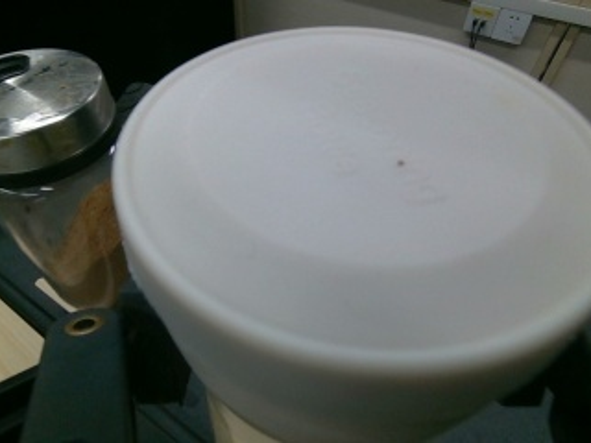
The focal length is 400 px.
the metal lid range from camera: 150 mm.
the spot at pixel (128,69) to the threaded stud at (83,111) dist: Threaded stud not found.
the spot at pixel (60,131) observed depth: 148 mm.
